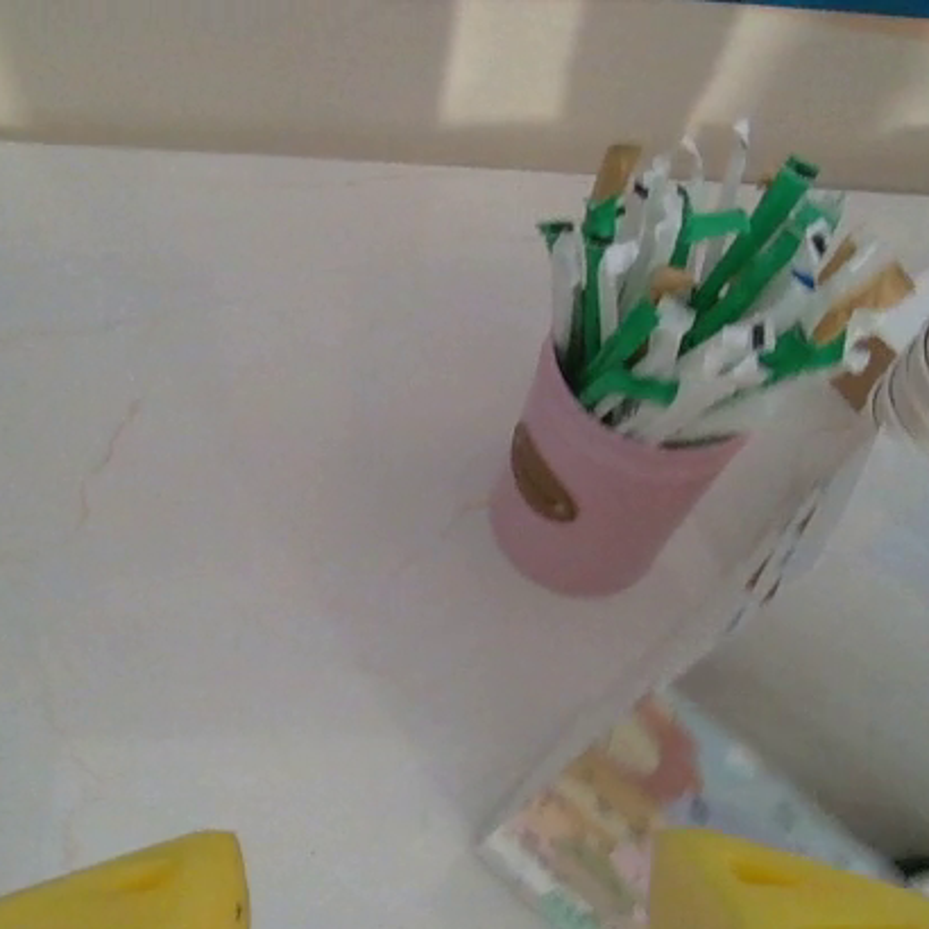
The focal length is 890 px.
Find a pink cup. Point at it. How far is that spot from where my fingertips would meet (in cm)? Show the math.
Where the fingertips would meet: pixel (448, 874), depth ~ 9.4 cm
Pink cup: pixel (585, 508), depth ~ 43.4 cm
Forward = object depth - fingertip depth = 43.4 - 9.4 = 34.0 cm
Right of the fingertips ~ 7.2 cm
Down from the fingertips ~ -5.1 cm
Total distance = sqrt(forward**2 + right**2 + down**2) = sqrt(34.0**2 + 7.2**2 + (-5.1)**2) = 35.1 cm
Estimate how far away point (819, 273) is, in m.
0.350
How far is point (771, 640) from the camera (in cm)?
34.6
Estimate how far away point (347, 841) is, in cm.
44.1
